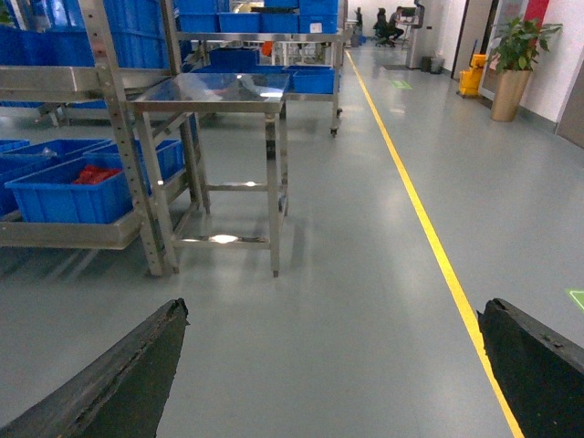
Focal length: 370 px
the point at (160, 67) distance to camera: 5.8 ft
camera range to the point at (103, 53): 3.8 ft
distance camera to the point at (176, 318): 0.3 ft
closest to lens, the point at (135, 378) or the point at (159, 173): the point at (135, 378)
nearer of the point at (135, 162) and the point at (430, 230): the point at (135, 162)
